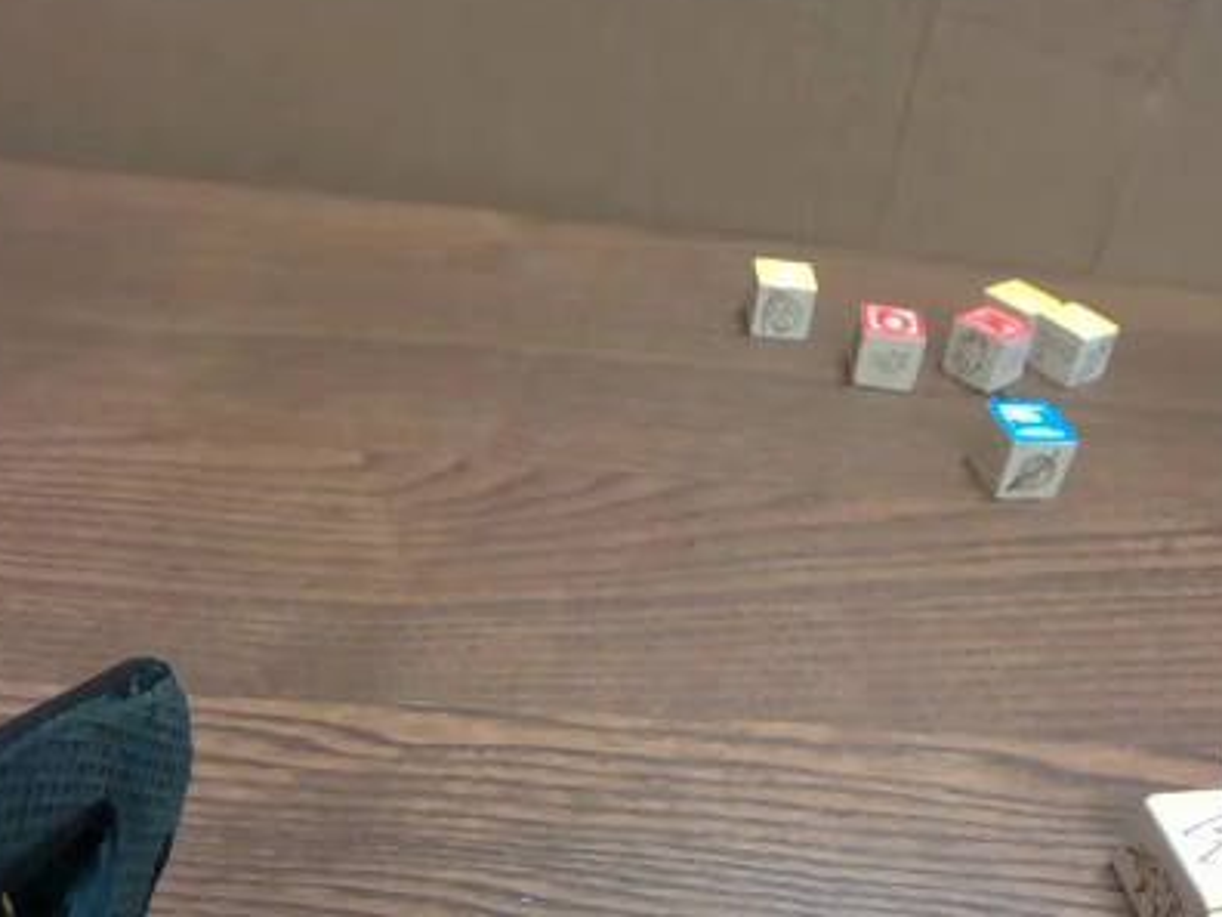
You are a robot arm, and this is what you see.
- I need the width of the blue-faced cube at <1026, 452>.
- approximately 35 mm
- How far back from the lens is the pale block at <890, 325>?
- approximately 477 mm
